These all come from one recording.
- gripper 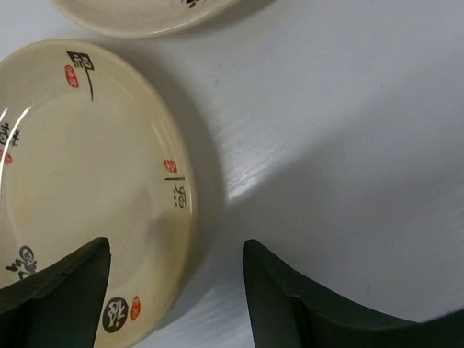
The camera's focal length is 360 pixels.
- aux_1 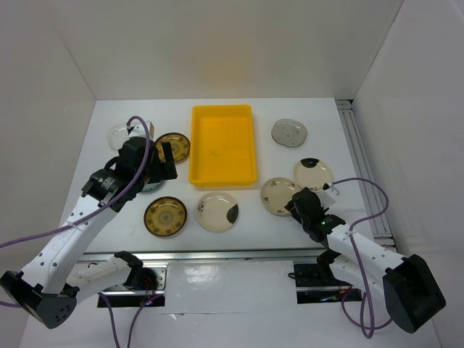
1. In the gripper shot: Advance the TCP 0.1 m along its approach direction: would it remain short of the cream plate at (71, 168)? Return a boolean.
false
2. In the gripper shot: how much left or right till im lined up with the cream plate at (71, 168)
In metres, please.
0.056 m left to line up with the cream plate at (71, 168).
